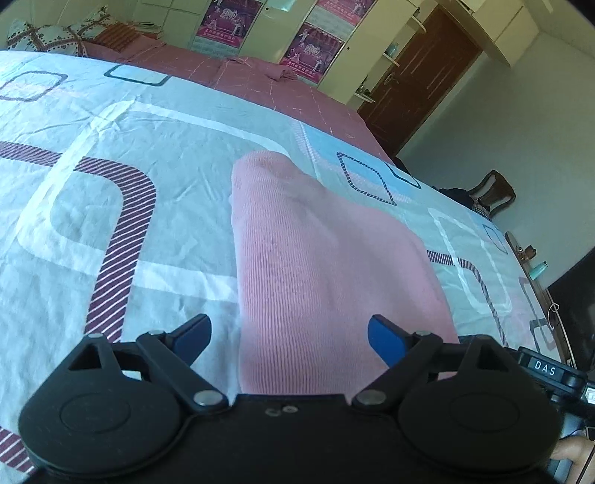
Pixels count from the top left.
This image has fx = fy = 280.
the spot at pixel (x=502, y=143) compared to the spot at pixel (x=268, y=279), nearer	The spot at pixel (x=268, y=279).
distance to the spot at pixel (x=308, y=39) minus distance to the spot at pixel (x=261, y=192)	61 in.
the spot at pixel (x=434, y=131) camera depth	113 in.
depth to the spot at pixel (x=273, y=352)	6 in.
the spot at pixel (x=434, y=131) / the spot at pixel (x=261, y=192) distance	139 in.
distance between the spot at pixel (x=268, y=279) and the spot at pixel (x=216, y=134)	9 in.
